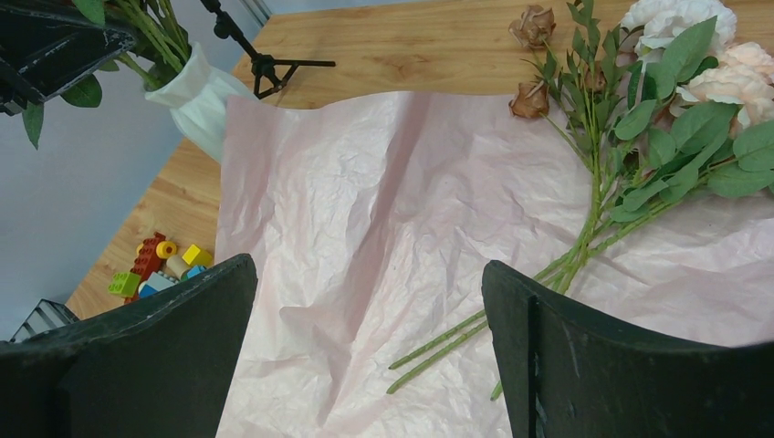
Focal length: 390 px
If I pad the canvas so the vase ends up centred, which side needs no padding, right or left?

Right

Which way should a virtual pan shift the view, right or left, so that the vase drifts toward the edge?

Right

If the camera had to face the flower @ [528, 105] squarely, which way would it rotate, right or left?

Right

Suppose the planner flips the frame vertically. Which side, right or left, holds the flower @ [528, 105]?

Right

